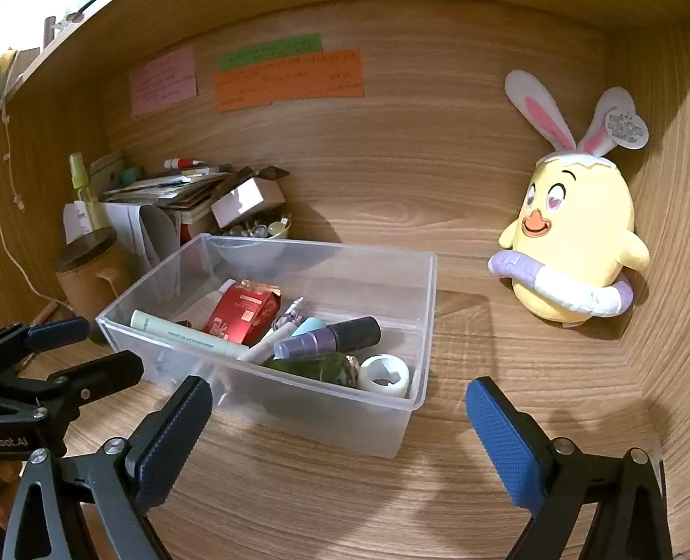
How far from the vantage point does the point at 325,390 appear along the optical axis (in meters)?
0.150

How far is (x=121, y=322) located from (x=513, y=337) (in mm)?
368

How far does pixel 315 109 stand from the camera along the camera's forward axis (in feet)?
1.144

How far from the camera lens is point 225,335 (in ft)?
0.904

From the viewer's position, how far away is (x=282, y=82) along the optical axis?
335 mm

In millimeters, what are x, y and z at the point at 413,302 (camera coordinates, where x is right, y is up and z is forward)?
(65, -21, 293)

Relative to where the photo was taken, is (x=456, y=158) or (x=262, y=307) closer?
(x=262, y=307)

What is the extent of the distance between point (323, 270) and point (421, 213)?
0.552 ft

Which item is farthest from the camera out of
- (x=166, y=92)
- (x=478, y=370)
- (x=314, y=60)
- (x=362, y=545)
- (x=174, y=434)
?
(x=166, y=92)

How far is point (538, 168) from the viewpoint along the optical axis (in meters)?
0.264

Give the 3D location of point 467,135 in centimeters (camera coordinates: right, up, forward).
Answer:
(14.7, 17.5, 32.5)

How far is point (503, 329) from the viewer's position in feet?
0.925

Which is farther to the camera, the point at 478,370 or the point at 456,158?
the point at 456,158

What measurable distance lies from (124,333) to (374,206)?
1.066 ft

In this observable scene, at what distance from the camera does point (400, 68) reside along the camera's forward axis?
0.986ft

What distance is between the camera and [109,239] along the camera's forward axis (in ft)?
0.852

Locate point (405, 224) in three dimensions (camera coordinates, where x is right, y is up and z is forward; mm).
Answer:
(81, 75, 404)

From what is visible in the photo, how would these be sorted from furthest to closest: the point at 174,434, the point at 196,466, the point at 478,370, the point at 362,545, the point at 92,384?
the point at 478,370 > the point at 196,466 > the point at 362,545 > the point at 92,384 > the point at 174,434

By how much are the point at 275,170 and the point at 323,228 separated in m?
0.106

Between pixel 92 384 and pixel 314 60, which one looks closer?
pixel 92 384

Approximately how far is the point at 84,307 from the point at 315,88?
372mm

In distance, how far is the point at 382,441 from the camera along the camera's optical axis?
170mm

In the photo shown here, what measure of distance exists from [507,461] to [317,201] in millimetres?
390
